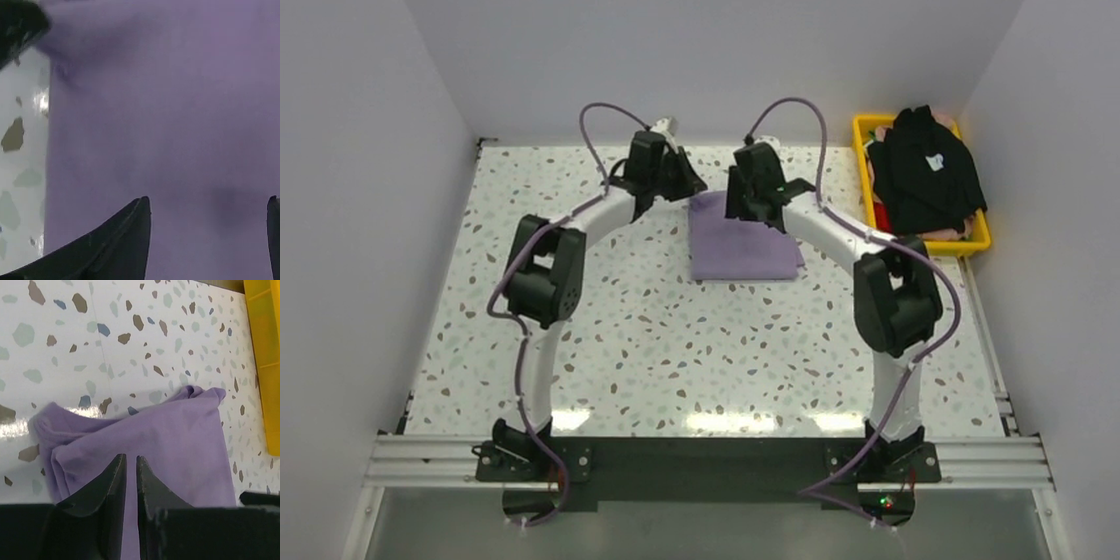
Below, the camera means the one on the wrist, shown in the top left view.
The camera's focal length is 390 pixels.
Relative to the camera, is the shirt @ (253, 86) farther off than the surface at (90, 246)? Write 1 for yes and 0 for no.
1
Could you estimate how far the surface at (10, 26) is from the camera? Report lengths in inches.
6.1
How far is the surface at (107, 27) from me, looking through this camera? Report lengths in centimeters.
21.6
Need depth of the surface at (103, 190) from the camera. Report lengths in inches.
9.6
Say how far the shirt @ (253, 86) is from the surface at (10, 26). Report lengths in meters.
0.113
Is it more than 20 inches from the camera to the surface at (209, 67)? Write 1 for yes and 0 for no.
0
